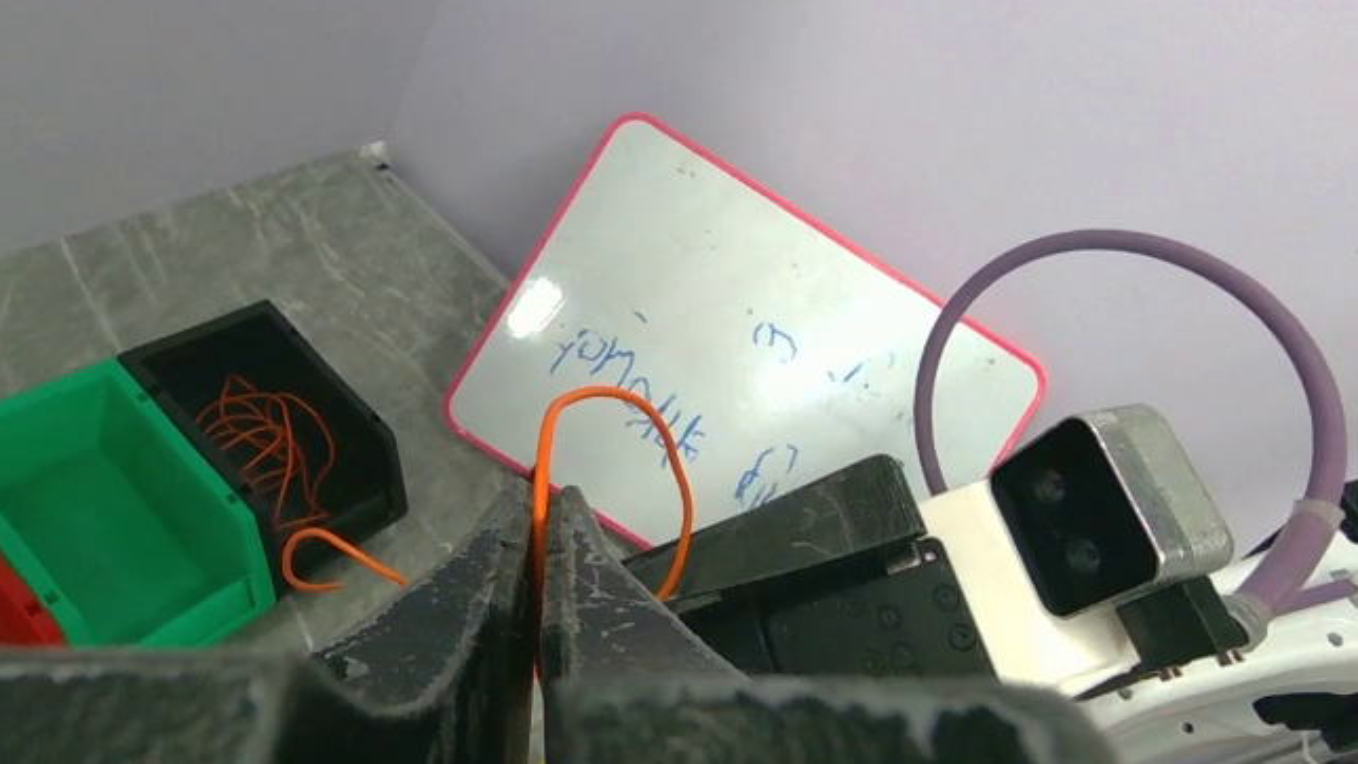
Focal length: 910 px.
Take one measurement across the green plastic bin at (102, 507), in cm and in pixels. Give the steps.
Physical size ~ 11.9 cm
Opposite edges: (20, 576), (188, 444)
Size in pixels = sqrt((188 - 20)**2 + (576 - 444)**2) = 214 px
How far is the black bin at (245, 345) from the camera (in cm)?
62.6
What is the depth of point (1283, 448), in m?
0.676
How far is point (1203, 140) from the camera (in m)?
0.621
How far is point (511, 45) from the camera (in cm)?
87.1
